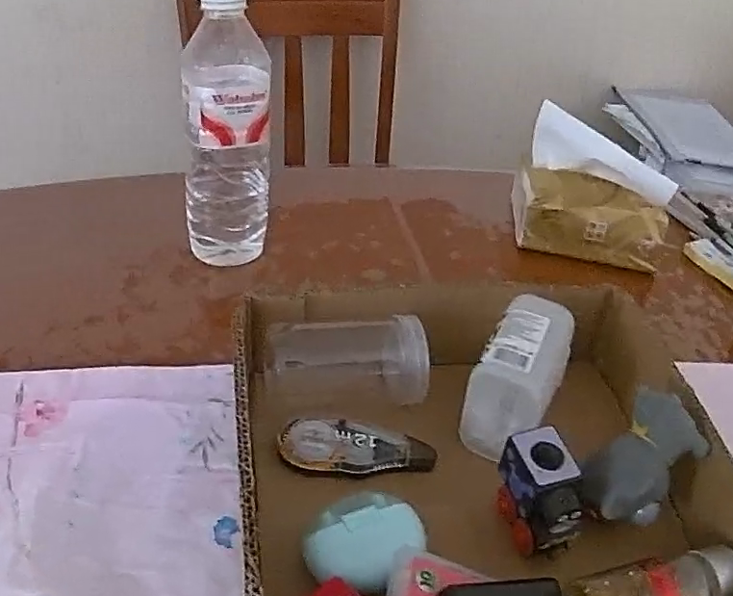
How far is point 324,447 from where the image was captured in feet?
1.240

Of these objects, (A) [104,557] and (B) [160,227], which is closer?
(A) [104,557]

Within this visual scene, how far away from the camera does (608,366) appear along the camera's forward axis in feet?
1.521

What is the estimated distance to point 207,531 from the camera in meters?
0.352

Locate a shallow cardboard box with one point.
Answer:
(254, 400)

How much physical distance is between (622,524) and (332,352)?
0.190 metres

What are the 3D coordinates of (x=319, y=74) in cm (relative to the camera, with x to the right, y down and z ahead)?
(-7.0, -40.3, 124.8)

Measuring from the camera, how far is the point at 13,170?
4.133 ft

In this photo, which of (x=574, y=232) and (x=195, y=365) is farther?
(x=574, y=232)

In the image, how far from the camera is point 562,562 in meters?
0.346

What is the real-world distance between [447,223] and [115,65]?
0.837 m

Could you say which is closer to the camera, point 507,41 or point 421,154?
point 507,41

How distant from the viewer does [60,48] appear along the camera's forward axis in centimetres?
115.7

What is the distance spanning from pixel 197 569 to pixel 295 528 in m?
0.054

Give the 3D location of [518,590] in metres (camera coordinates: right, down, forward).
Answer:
(0.071, 0.125, 0.294)

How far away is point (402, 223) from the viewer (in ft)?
2.084

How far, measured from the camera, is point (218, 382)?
44.2cm

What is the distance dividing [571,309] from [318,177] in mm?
320
